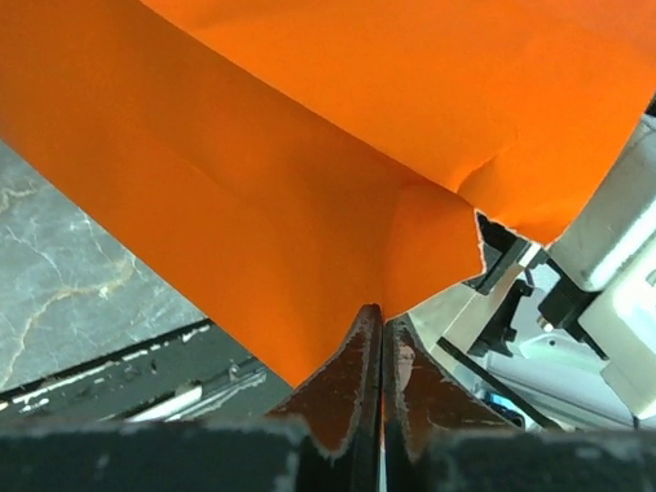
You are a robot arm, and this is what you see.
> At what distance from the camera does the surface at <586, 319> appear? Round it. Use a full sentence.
From the look of it, the surface at <586, 319> is 6 in from the camera.
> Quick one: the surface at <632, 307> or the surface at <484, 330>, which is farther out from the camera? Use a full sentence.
Of the surface at <484, 330> and the surface at <632, 307>, the one with the larger depth is the surface at <484, 330>.
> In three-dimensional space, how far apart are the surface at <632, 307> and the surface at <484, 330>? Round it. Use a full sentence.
The surface at <632, 307> and the surface at <484, 330> are 15 in apart.
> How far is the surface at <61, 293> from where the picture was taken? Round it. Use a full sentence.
From where the picture was taken, the surface at <61, 293> is about 14 in away.
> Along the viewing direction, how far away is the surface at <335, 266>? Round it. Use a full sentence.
Looking through the camera, the surface at <335, 266> is about 6 in away.
